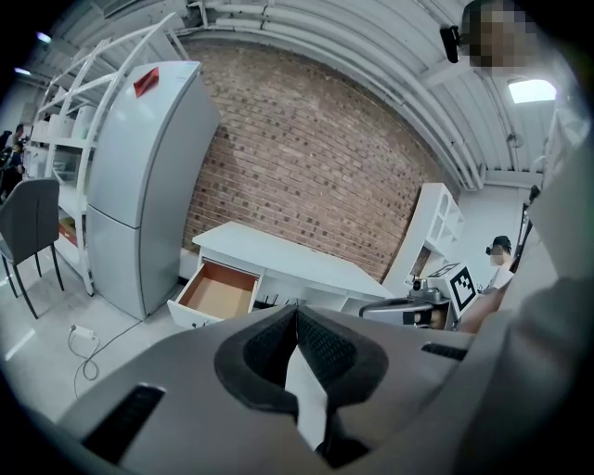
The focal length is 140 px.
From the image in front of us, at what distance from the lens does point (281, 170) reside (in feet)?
3.477

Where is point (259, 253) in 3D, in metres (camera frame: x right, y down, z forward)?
(-0.190, 0.076, 0.692)

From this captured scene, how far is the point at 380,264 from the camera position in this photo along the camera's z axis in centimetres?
150.9

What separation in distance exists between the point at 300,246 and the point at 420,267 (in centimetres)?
185.3

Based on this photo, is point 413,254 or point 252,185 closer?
point 252,185

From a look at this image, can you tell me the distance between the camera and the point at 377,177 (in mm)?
1232

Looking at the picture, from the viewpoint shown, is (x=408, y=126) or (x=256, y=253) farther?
(x=408, y=126)

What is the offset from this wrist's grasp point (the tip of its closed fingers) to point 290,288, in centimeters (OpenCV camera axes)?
(-6.5, 39.4, 112.6)

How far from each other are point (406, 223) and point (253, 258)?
68.06 inches

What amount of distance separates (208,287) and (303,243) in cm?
82.2

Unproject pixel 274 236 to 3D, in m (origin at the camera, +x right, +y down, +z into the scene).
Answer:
(-0.193, -0.021, 1.177)

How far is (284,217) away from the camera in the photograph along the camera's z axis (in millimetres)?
1159

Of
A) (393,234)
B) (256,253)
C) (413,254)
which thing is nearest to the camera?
(256,253)

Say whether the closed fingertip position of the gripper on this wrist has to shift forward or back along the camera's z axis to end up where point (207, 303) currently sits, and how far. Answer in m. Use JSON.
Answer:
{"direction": "forward", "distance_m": 0.451}

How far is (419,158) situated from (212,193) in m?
2.298

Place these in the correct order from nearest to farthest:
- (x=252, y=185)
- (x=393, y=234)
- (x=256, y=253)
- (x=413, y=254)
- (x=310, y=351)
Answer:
(x=310, y=351) → (x=256, y=253) → (x=252, y=185) → (x=413, y=254) → (x=393, y=234)

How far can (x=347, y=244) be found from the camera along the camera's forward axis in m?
1.341

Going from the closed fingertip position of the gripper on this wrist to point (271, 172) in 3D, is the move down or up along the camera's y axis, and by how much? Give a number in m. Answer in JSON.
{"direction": "up", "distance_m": 0.581}

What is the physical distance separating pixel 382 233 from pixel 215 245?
153.3 cm

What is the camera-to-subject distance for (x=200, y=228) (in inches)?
41.17

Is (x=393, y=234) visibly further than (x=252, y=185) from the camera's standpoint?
Yes

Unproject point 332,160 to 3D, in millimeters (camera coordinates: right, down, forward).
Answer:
(306, -682, 1113)

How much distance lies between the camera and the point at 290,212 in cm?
116.0

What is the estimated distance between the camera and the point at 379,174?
122.8 cm

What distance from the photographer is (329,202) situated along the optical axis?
1203 millimetres

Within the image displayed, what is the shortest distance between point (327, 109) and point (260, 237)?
126.2cm

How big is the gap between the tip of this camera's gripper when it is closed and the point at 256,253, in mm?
605
